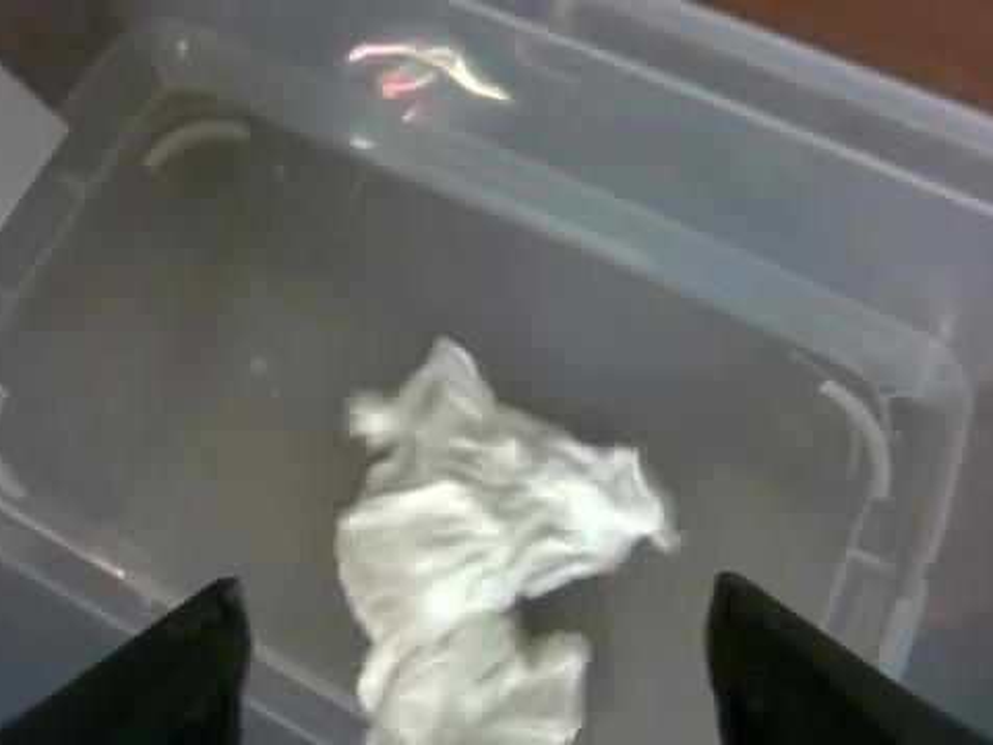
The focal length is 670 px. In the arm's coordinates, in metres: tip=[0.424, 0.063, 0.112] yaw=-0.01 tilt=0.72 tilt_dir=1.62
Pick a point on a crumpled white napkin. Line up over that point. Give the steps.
Crumpled white napkin: at (493, 526)
Where the gripper would land: (494, 584)
Offset right in the image: about -0.001 m
Offset up in the image: about 0.015 m
Image right, in the arm's axes = (cos(yaw), sin(yaw)) = (cos(-0.01), sin(-0.01)) = (1.000, -0.010)
Image up, in the arm's axes = (-sin(yaw), cos(yaw)) = (0.010, 1.000)
Move = offset right * image right + offset up * image up = -0.001 * (1.000, -0.010) + 0.015 * (0.010, 1.000) = (-0.001, 0.015) m
New position = tip + move = (0.424, 0.063) + (-0.001, 0.015) = (0.423, 0.078) m
Length of the move = sqrt((-0.001)^2 + 0.015^2) = 0.015 m
Lined up to begin with (within 0.02 m)? 0.015 < 0.02, so yes
